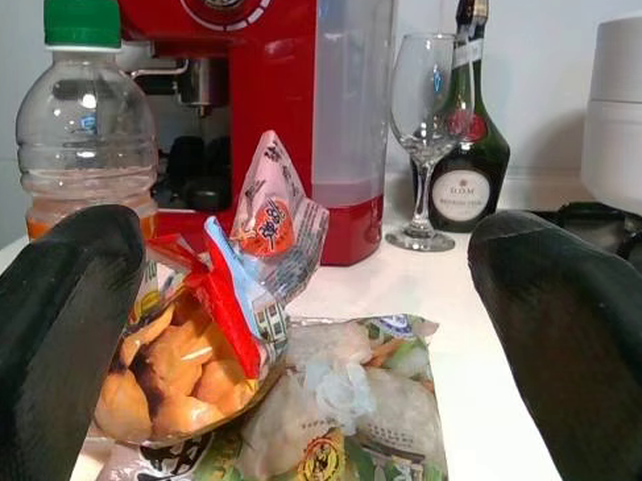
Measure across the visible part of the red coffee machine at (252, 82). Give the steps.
True size ~ 22.7 cm
Edges: (135, 72), (386, 94)
Size in the image = sqrt((386 - 135)**2 + (94 - 72)**2) = 252 px
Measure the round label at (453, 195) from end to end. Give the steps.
True size ~ 5.7 cm
Edges: (433, 195), (488, 195)
Size in the image = 488 - 433 = 55 px
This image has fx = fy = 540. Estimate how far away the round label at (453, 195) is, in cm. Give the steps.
Distance from the camera = focal length * true size / size in the image = 540 * 5.7 / 55 = 56.0 cm
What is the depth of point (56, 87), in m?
0.213
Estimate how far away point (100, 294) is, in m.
0.078
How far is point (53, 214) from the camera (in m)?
0.213
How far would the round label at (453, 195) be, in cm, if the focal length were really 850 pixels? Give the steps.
Distance from the camera = focal length * true size / size in the image = 850 * 5.7 / 55 = 88.1 cm
